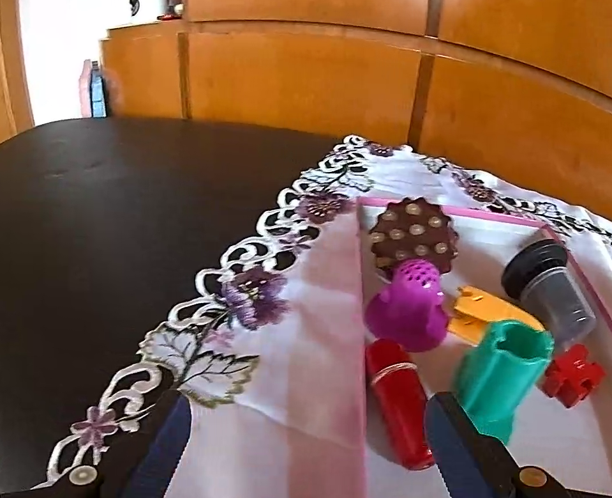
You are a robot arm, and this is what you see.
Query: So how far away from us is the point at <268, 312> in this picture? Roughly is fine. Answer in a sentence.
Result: From the lens, the point at <268, 312> is about 26 cm away.
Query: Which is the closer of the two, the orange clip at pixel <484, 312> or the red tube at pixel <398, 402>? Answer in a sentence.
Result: The orange clip at pixel <484, 312> and the red tube at pixel <398, 402> differ in depth, and the closer of them is the red tube.
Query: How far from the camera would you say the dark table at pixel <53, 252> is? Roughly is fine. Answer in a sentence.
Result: The camera depth at the dark table at pixel <53, 252> is 31 cm.
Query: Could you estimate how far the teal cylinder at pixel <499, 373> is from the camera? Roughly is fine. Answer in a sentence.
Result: The depth of the teal cylinder at pixel <499, 373> is 16 cm.
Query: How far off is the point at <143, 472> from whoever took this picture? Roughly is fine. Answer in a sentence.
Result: Seen from the camera, the point at <143, 472> lies at a depth of 7 cm.
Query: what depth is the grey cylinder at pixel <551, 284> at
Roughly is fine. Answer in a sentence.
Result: Seen from the camera, the grey cylinder at pixel <551, 284> lies at a depth of 23 cm.
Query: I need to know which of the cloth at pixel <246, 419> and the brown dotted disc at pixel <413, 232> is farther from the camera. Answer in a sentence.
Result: Ranking the cloth at pixel <246, 419> and the brown dotted disc at pixel <413, 232> by depth, the farther comes out as the brown dotted disc.
